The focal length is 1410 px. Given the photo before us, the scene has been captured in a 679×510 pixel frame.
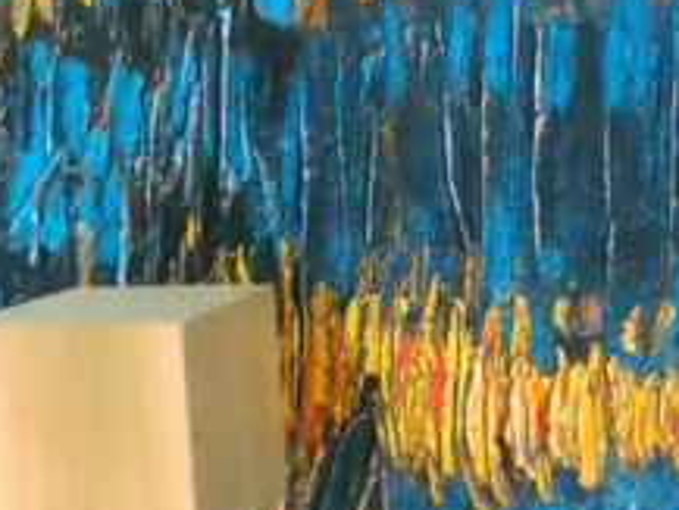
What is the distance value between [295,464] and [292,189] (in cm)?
7.7

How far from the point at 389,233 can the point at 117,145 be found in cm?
8.1

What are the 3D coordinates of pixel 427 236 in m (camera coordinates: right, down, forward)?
(0.023, -0.005, 0.379)

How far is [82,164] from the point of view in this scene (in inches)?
16.09

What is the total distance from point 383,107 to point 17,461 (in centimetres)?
12.7

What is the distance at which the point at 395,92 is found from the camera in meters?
0.376

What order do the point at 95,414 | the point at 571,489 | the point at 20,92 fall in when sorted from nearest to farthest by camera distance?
the point at 95,414 → the point at 571,489 → the point at 20,92

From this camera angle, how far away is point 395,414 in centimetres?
38.3

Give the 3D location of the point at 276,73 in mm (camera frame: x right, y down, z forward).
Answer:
(-17, -49, 387)

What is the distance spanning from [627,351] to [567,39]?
8.3cm

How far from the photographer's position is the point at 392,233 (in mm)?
381

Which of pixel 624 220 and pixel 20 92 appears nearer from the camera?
pixel 624 220

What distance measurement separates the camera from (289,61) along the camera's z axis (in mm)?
386

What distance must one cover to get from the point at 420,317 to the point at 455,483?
4.7cm

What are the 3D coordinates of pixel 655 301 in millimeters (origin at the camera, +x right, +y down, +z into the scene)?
(82, 12, 361)

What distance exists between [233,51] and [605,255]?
115mm

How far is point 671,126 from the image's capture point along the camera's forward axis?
354 millimetres

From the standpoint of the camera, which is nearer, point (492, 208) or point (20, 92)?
point (492, 208)

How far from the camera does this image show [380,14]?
1.233 ft

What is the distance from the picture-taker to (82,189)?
410 millimetres

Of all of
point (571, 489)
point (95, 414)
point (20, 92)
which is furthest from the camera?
point (20, 92)

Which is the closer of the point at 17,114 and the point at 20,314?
the point at 20,314

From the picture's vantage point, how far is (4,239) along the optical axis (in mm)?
419
